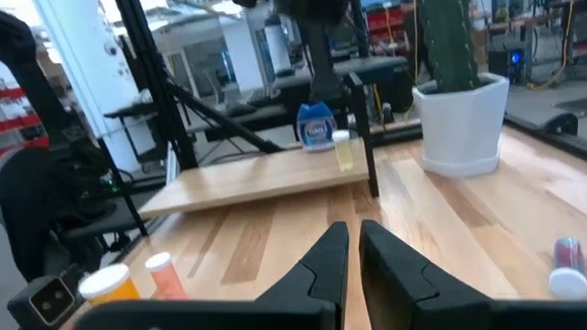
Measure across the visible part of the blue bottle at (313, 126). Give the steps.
Actual span ≈ 8.3 cm
Edges: (297, 126), (336, 126)
Span in the image = 336 − 297 = 39 px
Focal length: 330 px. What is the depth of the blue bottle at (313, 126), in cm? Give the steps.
Depth = focal length × actual span / span in the image = 330 × 8.3 / 39 = 70.2 cm
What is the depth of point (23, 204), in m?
1.325
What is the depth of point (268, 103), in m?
1.300
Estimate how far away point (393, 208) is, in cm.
50.7
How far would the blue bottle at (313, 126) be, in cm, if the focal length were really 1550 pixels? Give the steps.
Depth = focal length × actual span / span in the image = 1550 × 8.3 / 39 = 329.9 cm
